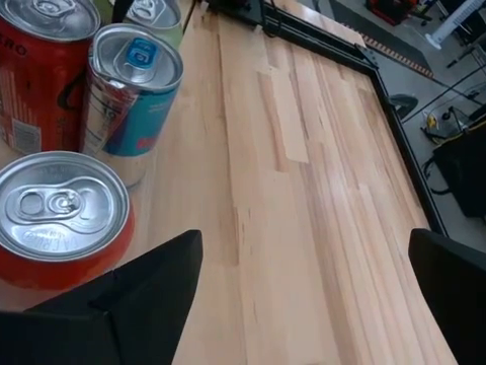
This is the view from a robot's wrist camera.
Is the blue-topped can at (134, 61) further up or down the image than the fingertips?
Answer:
up
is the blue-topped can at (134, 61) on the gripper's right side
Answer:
no
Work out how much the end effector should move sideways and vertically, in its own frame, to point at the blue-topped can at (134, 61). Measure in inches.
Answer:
3.8in to the left and 2.2in up
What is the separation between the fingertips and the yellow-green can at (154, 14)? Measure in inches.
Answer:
8.4in
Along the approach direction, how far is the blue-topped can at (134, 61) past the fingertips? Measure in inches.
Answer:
4.3in
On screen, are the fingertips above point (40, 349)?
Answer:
yes
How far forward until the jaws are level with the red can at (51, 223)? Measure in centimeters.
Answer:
2.7cm
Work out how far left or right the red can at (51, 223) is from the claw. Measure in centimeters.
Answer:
10.7cm to the left
